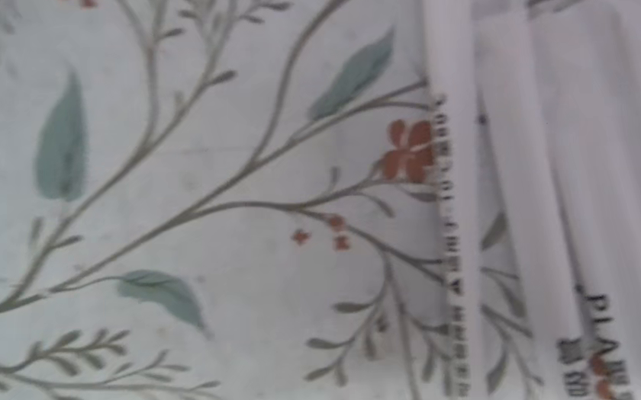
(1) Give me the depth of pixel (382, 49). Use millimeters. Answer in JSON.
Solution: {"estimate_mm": 130}
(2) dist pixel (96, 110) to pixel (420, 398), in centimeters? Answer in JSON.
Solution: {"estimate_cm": 11.0}
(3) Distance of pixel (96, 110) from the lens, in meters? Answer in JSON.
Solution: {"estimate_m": 0.142}
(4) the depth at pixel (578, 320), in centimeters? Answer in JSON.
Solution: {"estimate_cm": 12.4}
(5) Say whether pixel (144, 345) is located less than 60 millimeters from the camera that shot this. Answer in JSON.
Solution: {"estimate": false}
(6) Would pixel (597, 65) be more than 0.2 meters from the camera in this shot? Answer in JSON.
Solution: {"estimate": false}
